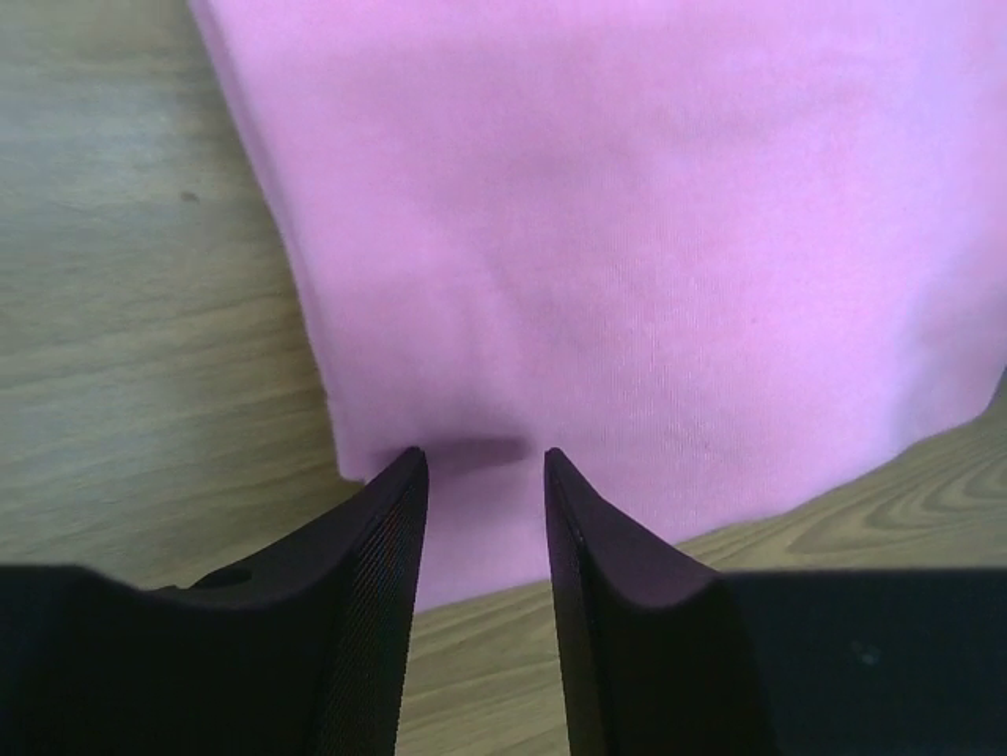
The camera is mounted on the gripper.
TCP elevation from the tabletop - 17 millimeters
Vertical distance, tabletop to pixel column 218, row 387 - 0 millimeters
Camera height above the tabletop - 146 millimeters
